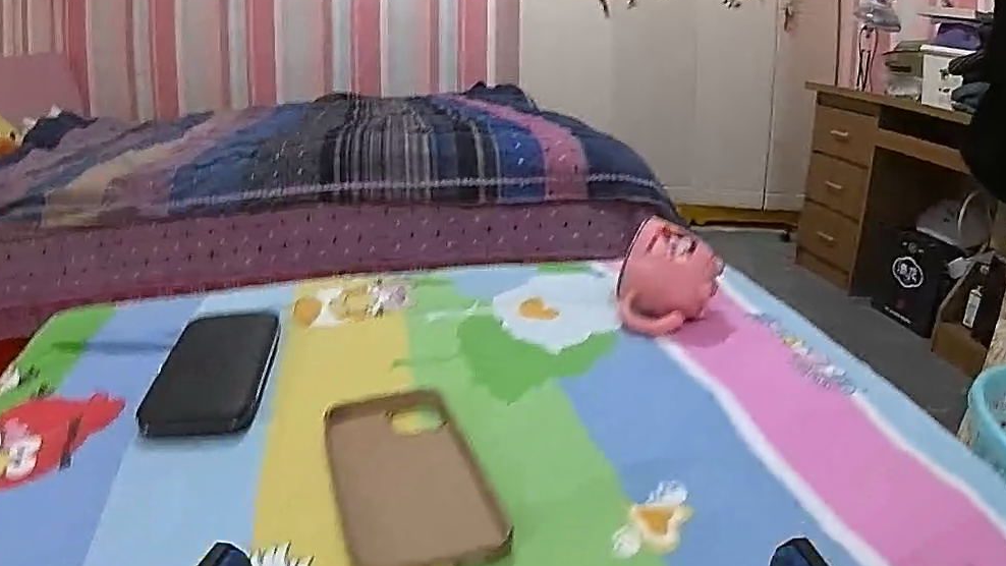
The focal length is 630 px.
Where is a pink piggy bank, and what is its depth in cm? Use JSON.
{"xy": [671, 278], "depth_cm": 48.9}
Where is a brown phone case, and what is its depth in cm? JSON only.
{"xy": [416, 485], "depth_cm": 32.5}
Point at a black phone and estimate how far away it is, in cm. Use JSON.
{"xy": [213, 375], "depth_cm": 40.0}
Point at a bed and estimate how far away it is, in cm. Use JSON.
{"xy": [264, 205], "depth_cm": 112.6}
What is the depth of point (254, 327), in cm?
46.1
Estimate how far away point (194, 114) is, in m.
2.564
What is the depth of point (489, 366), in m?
0.445
